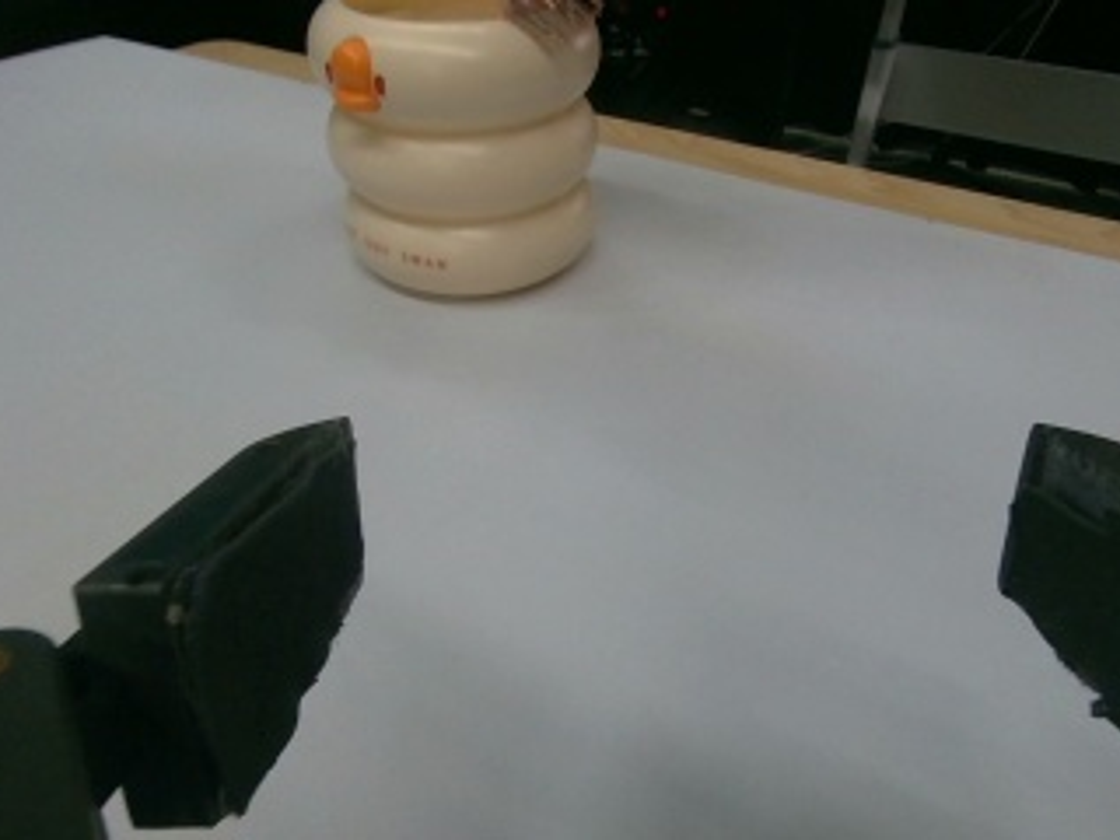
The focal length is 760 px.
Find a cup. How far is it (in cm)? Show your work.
Location: (456, 141)
Edge pixels: (330, 148), (593, 148)
Size in the image = 593 - 330 = 263 px
True size ~ 9.4 cm
Depth = focal length * true size / size in the image = 760 * 9.4 / 263 = 27.2 cm
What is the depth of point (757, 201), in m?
0.373
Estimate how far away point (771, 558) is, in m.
0.202
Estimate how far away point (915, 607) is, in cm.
19.1
